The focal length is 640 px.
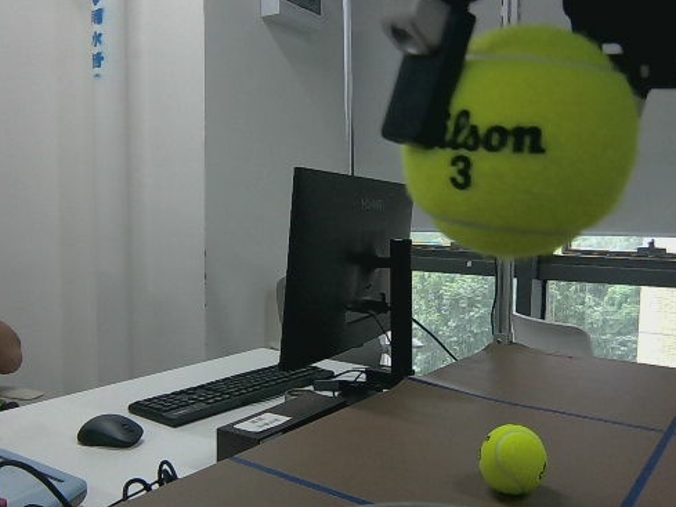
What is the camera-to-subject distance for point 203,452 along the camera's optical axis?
101.7 cm

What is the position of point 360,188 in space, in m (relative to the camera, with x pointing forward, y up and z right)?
(1.158, 0.117, 0.040)

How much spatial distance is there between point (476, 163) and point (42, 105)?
8.867 ft

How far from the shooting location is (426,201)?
0.201 meters

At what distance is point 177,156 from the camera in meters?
2.424

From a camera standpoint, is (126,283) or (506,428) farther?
(126,283)

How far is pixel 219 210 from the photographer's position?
2.432 meters

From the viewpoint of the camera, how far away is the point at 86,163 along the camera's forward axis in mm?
2583

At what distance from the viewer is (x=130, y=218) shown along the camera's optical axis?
99.78 inches

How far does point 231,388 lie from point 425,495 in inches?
29.40

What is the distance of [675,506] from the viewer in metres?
0.608

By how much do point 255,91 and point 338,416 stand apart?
1.918m

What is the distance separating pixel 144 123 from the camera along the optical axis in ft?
8.194

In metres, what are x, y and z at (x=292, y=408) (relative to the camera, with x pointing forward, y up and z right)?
(1.035, -0.251, -0.074)

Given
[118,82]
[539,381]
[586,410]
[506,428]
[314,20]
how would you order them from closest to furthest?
1. [506,428]
2. [586,410]
3. [539,381]
4. [118,82]
5. [314,20]

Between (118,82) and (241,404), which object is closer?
(241,404)

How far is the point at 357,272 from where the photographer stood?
1.171 meters

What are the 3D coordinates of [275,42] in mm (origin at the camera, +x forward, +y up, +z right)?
(2638, 857, -251)

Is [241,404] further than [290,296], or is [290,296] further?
[241,404]

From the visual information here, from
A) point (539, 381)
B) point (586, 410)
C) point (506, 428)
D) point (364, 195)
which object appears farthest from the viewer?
point (364, 195)

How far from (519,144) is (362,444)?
642mm

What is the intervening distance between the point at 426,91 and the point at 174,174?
2359 millimetres

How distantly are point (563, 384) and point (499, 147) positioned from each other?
3.075 ft
